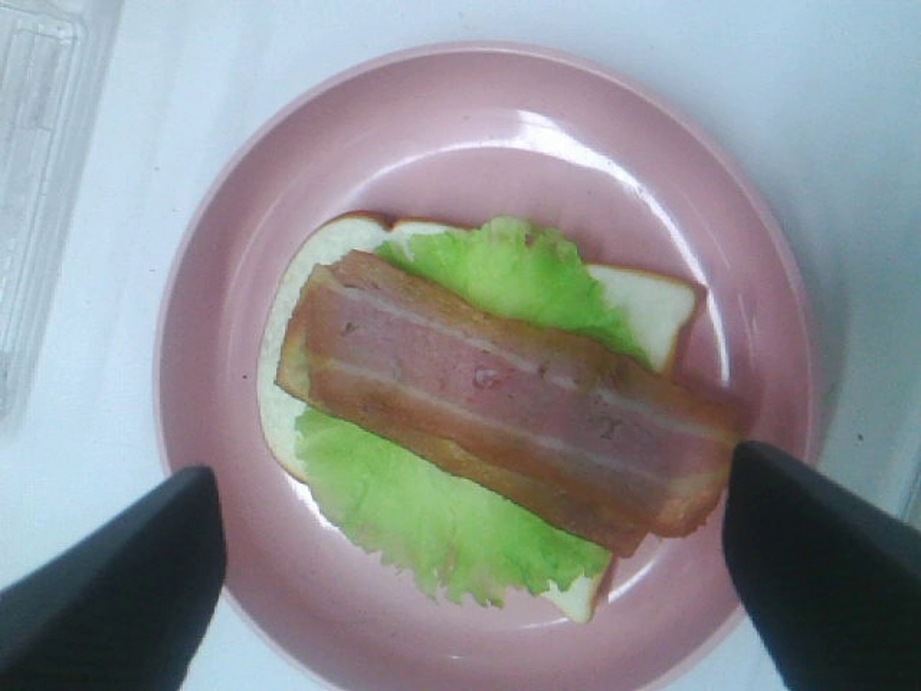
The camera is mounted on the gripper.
- Depth to the plate, please. Round it.
- ~24 cm
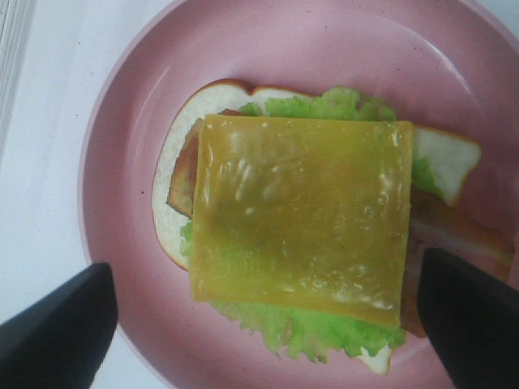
- Depth to the plate, please. Round it.
- ~18 cm
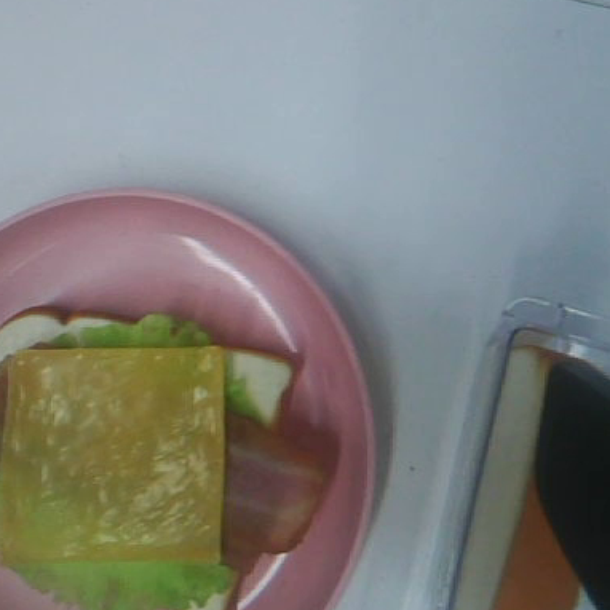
- Depth to the cheese, please. Round it.
- ~31 cm
